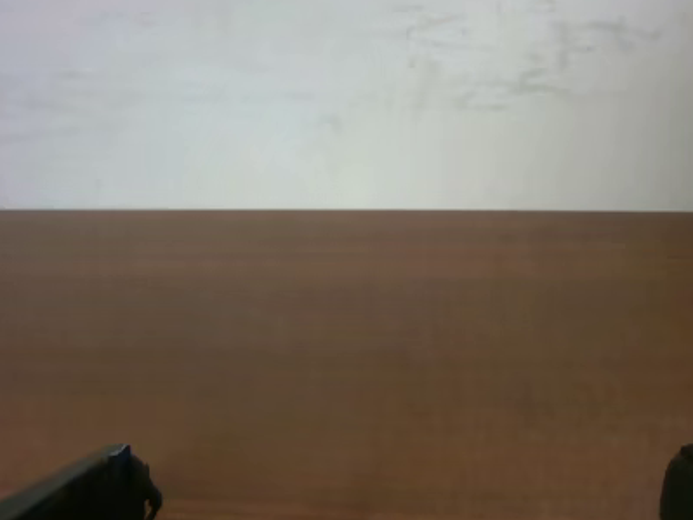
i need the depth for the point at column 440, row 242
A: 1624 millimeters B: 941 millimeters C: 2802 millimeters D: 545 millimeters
D: 545 millimeters
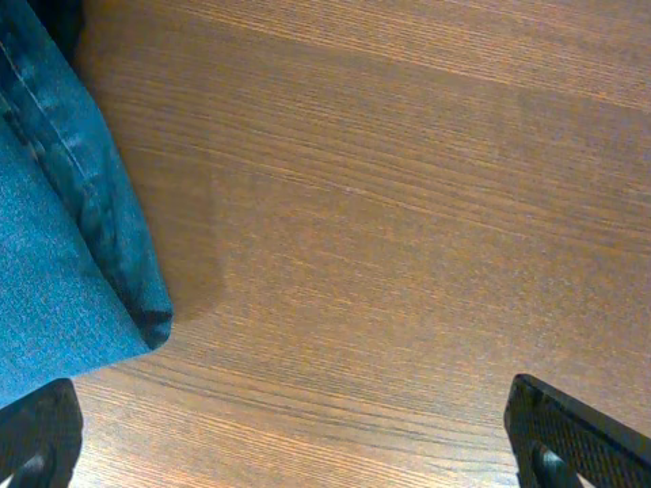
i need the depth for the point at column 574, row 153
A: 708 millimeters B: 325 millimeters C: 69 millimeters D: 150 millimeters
B: 325 millimeters
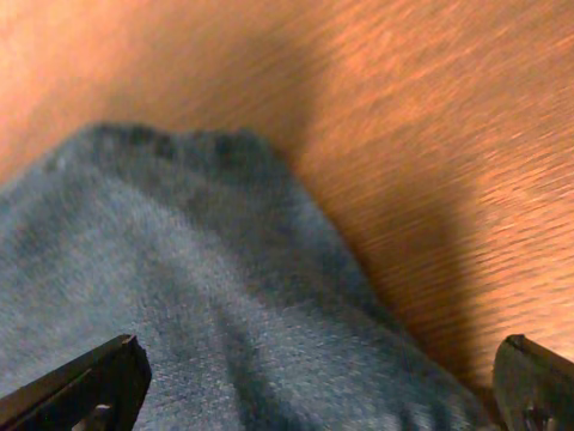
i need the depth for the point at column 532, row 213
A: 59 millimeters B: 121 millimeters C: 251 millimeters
B: 121 millimeters
